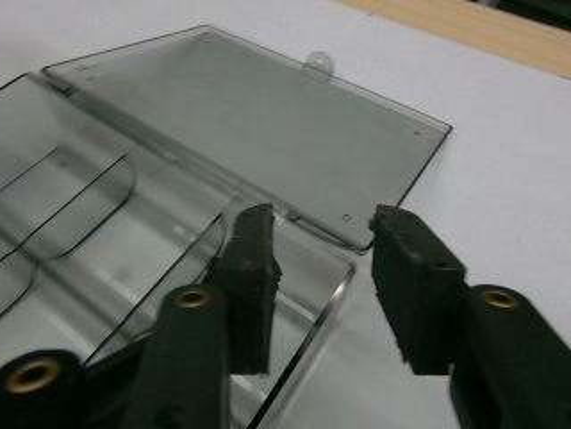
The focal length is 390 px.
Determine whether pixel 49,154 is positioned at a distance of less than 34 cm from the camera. Yes.
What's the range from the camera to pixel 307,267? 17.5 cm.
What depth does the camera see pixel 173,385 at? 5.3 cm.
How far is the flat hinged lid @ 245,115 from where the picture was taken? 23.4 cm.
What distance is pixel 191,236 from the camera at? 18.9 cm.
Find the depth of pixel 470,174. 20.9 cm.
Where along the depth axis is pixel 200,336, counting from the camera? 6.2 cm.
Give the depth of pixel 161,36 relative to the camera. 27.7 cm.
